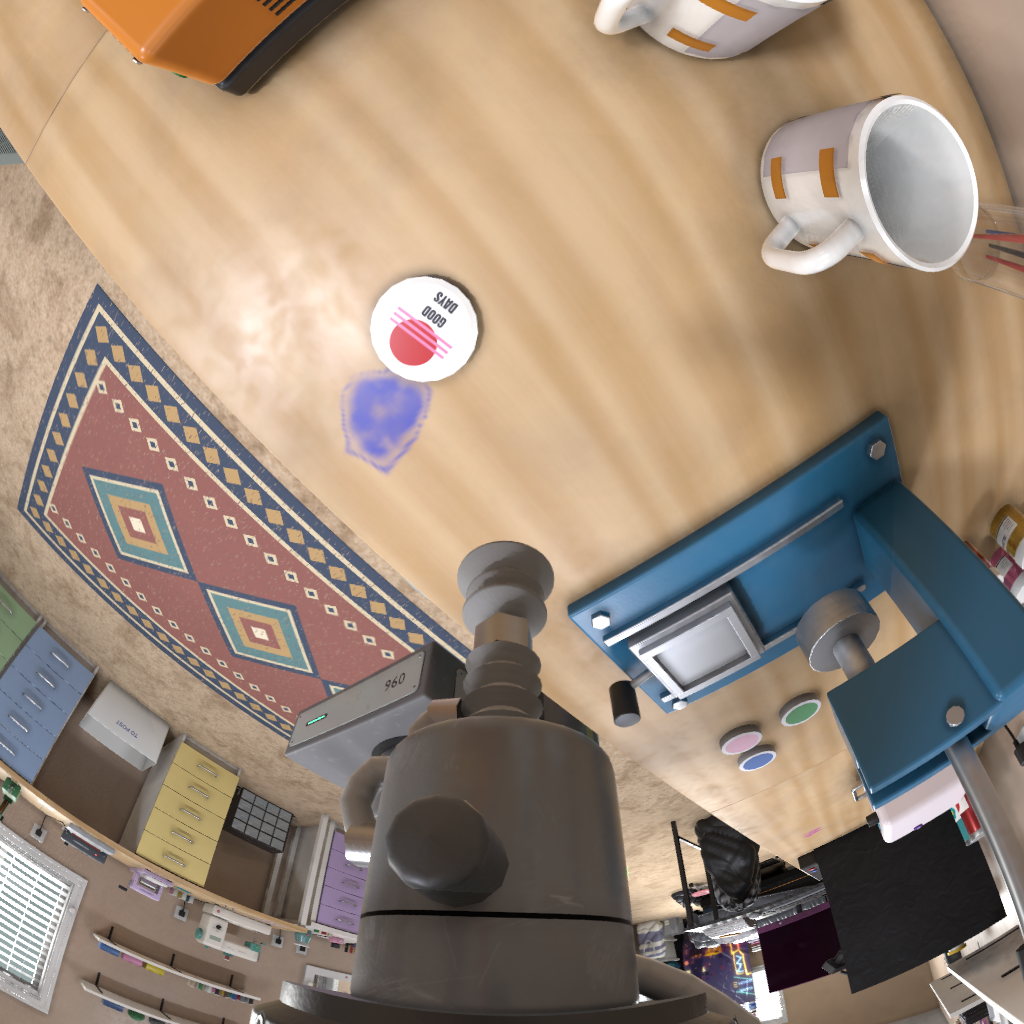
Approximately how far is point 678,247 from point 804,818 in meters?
1.002

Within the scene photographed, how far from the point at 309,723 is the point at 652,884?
461.1cm

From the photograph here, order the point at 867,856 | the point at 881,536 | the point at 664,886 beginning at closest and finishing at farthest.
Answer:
the point at 881,536 → the point at 867,856 → the point at 664,886

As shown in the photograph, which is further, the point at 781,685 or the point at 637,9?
the point at 781,685

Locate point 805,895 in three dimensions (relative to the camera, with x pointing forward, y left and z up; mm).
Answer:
(1690, -1581, -2066)

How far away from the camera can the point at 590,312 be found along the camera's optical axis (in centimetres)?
25.1

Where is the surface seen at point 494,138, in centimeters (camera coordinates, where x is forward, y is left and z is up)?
(20.0, 0.9, 19.3)

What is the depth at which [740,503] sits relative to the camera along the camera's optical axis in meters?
0.313

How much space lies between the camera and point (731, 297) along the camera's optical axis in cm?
24.2

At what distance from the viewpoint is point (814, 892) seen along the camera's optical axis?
166.6 cm

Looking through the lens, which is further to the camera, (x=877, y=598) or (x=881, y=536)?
(x=877, y=598)

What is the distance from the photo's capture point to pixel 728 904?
2280 mm

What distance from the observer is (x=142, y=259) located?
8.65 inches

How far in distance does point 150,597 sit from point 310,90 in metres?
1.939

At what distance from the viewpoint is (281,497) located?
1.265 m

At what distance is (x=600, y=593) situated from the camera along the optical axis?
1.142 ft

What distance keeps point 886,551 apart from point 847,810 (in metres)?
0.879

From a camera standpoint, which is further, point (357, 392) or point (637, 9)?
point (357, 392)

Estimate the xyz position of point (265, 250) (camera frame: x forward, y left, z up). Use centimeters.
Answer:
(22.7, 14.2, 15.1)

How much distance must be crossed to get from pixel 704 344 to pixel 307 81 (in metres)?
0.276

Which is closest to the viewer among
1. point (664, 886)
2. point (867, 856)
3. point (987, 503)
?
point (987, 503)

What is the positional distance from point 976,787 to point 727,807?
57.4 centimetres

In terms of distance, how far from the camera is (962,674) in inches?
6.85
